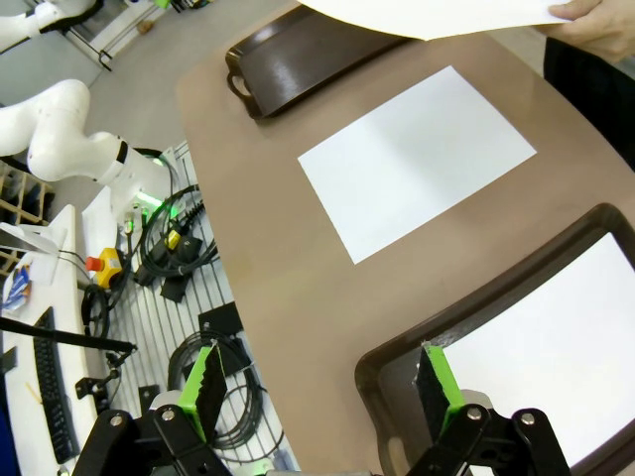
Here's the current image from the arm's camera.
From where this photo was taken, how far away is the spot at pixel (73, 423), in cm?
Its depth is about 67.5 cm.

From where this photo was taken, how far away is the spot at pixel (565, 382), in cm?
Its depth is about 31.7 cm.

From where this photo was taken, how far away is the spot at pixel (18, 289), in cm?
Its depth is about 90.8 cm.

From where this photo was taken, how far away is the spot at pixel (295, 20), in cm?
Its depth is about 69.8 cm.

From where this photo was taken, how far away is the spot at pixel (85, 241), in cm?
Its depth is about 97.2 cm.

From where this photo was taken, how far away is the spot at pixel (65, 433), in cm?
Its depth is about 66.1 cm.

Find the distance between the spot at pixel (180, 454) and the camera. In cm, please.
The spot at pixel (180, 454) sits about 7.8 cm away.

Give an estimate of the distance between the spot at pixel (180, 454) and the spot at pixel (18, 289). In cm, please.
My estimate is 130.7 cm.

